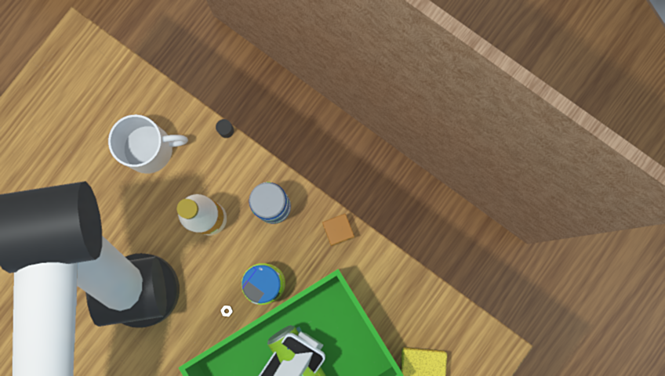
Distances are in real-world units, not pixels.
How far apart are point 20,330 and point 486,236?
1443mm

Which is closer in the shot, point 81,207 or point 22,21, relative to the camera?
point 81,207

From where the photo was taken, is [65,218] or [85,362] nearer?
[65,218]

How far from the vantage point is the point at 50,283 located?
1021mm

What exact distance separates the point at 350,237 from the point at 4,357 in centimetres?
63.8

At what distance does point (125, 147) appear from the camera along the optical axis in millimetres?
1510

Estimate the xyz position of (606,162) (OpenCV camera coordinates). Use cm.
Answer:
(39.6, -3.7, 123.1)

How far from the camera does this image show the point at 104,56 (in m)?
1.531

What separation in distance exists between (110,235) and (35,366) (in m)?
0.467

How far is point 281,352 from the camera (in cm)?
137.4

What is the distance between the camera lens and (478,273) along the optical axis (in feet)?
7.353

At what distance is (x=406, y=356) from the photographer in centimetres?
143.8

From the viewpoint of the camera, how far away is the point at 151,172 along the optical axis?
1505 millimetres

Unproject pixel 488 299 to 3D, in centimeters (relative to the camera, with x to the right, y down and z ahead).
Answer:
(41.1, 29.4, 223.4)

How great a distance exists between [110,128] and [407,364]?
2.184 feet

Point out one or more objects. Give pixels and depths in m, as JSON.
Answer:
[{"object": "cylinder", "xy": [224, 128], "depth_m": 1.477}, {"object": "jar", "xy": [263, 283], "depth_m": 1.387}]

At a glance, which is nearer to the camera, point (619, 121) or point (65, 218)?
point (65, 218)

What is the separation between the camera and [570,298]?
7.329 feet
